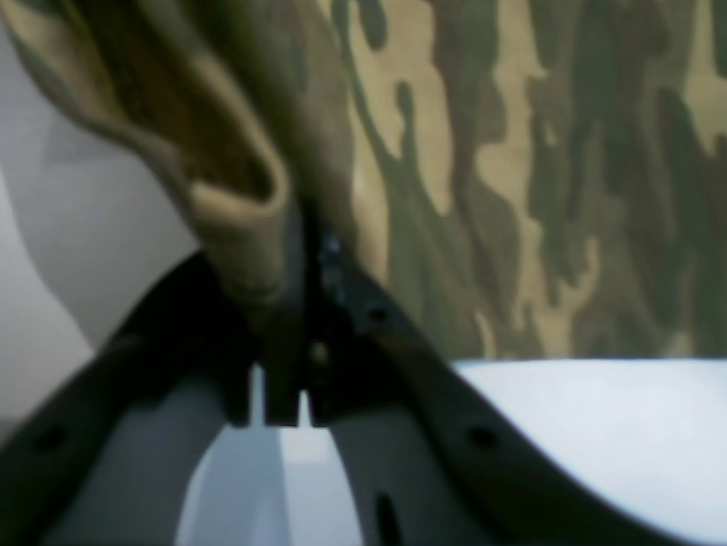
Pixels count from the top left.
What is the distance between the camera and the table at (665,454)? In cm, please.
Estimated at 18.2 centimetres.
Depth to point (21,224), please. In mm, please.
About 116 millimetres.
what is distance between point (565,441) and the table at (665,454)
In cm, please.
It's about 3.3 centimetres.
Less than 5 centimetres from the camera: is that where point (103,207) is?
Nope
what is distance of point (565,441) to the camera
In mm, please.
The camera is 174 millimetres from point (565,441).
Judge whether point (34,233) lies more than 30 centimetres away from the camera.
Nope
